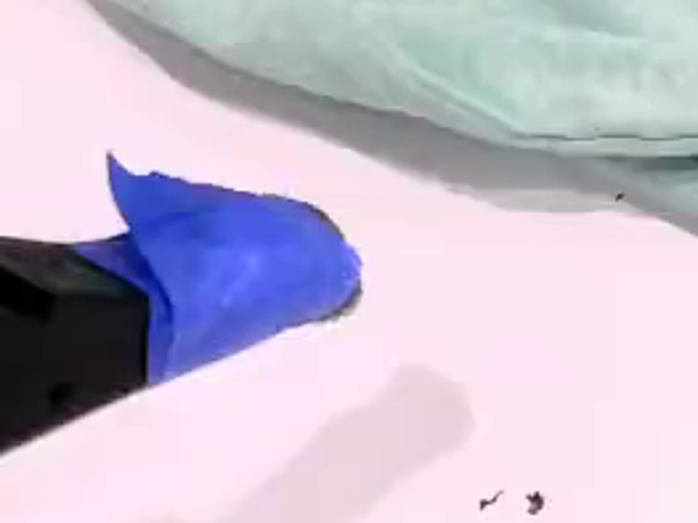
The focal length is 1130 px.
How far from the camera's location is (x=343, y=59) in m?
0.215

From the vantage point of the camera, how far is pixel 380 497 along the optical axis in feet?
0.655

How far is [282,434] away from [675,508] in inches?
2.80

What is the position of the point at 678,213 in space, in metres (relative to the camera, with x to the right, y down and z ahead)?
(0.061, -0.010, 0.206)

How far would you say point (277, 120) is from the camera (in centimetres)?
23.6

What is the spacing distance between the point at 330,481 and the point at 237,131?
0.270 ft

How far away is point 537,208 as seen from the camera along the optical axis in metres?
0.213

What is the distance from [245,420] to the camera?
0.696 feet

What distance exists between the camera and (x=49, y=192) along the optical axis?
0.790ft

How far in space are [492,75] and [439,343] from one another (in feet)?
0.181

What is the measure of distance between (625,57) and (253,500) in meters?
0.110

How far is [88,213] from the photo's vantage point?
0.236 meters

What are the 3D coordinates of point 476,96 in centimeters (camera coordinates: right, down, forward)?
(2.3, -3.3, 20.5)

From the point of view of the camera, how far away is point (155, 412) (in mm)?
217

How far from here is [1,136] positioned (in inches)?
9.86

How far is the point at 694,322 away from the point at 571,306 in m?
0.022

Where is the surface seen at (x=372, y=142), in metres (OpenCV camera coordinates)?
(0.005, -0.026, 0.228)

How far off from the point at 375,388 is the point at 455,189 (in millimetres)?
45
